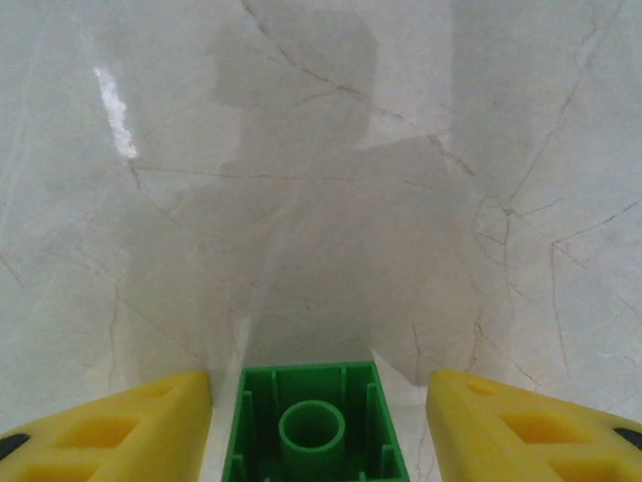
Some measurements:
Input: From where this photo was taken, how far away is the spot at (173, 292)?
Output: 8.3 cm
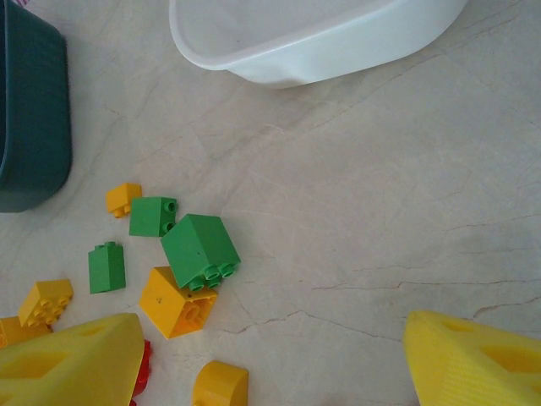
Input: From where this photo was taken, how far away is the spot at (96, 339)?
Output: 7.4 cm
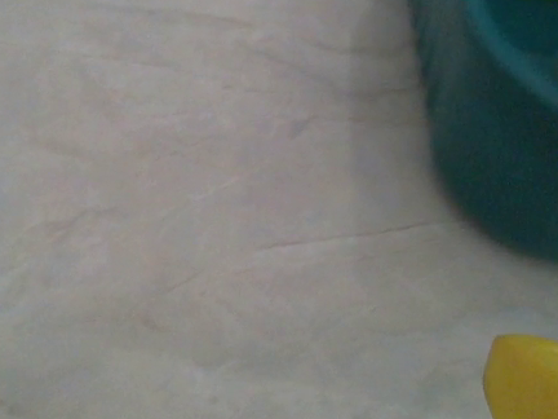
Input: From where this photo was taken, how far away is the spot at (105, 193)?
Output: 16.8 cm
